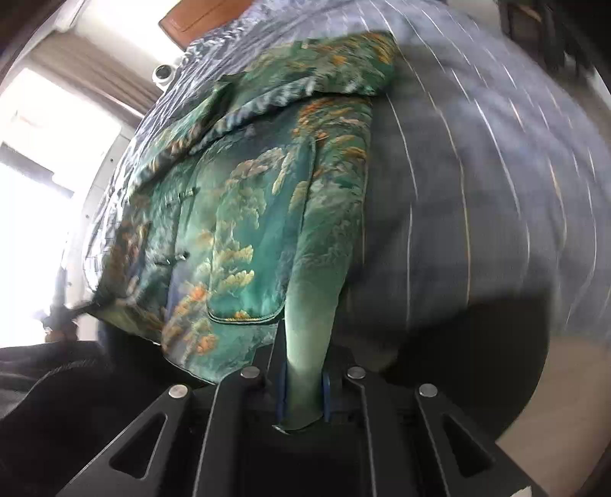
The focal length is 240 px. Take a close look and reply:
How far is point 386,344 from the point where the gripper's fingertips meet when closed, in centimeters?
6.7

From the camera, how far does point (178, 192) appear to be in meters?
0.29

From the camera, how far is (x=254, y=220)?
18.2 centimetres

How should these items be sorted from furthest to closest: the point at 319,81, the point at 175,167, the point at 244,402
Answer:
the point at 175,167 → the point at 319,81 → the point at 244,402

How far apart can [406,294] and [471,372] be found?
3.04 inches

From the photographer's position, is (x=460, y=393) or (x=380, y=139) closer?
(x=460, y=393)

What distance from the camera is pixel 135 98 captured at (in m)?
1.44

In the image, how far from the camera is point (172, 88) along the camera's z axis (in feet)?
2.95

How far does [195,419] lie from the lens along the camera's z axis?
0.06 m

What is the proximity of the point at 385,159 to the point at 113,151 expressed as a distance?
2.47 metres

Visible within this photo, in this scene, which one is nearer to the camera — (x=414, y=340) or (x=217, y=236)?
(x=414, y=340)

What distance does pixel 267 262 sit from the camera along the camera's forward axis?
0.16m

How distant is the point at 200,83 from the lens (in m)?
0.58

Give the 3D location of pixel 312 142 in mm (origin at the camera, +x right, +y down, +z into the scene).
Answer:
(10, -99, 174)

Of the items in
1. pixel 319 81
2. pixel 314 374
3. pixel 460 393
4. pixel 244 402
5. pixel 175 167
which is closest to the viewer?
pixel 244 402

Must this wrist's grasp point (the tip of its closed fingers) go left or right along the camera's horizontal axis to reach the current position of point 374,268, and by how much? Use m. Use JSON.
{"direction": "right", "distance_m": 0.054}

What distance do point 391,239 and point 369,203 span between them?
0.04 meters

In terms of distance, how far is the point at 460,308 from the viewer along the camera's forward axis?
0.13 m

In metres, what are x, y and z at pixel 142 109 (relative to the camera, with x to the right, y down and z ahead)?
(-1.570, -1.529, 1.552)

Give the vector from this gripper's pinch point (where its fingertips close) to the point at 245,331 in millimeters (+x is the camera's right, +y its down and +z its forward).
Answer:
(-38, 9, 23)

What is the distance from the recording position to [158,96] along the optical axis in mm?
1659

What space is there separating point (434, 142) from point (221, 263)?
217 millimetres

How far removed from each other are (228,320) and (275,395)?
101mm

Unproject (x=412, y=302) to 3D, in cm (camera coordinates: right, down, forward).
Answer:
(7.9, 2.7, 15.2)

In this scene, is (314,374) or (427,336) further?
(427,336)

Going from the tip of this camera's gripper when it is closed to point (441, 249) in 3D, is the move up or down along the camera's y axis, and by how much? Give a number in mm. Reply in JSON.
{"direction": "up", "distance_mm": 47}

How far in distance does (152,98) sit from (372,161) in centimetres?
268.5
